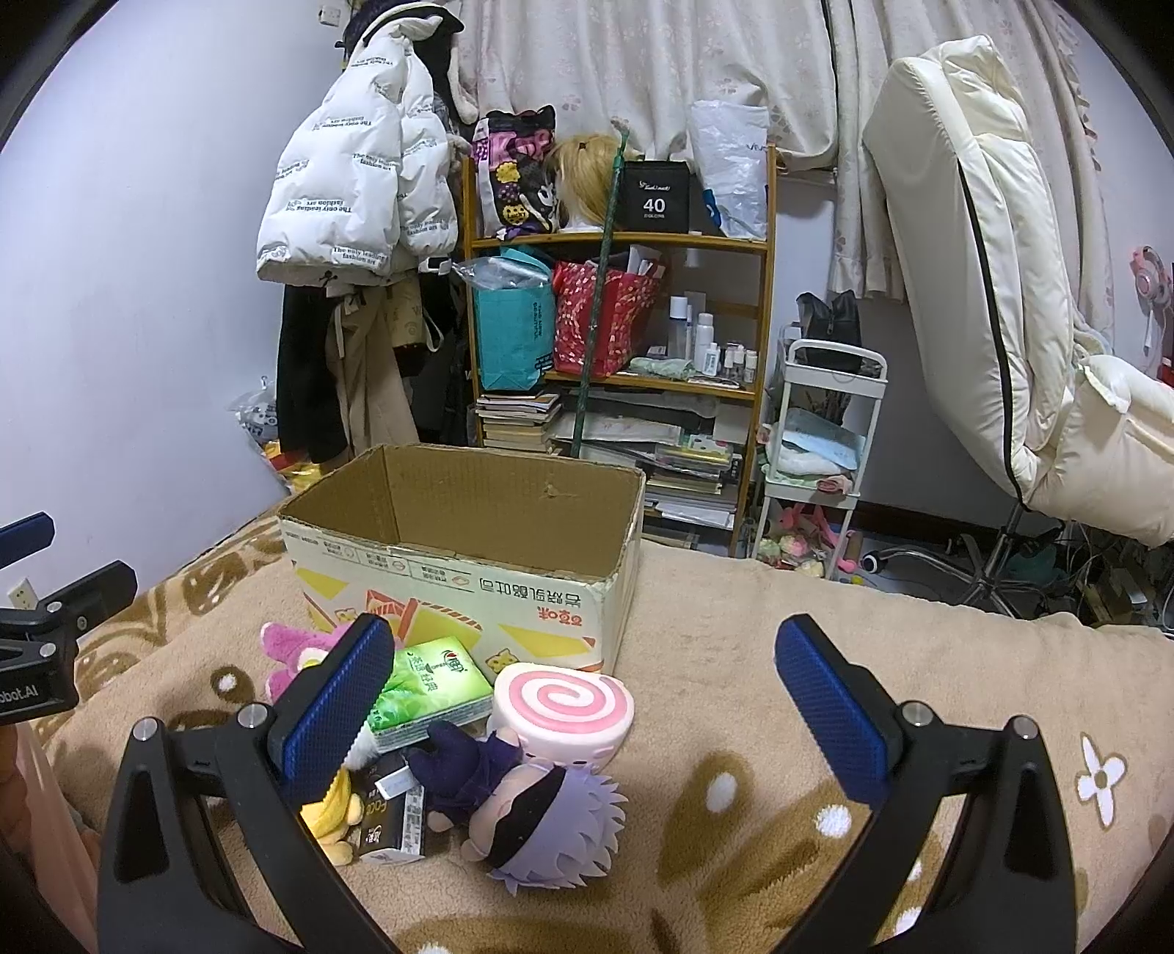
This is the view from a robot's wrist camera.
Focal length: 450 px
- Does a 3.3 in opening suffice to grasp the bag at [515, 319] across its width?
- No.
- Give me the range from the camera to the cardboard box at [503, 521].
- Depth: 15.4 in.
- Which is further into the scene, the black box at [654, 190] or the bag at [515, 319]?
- The bag is further away.
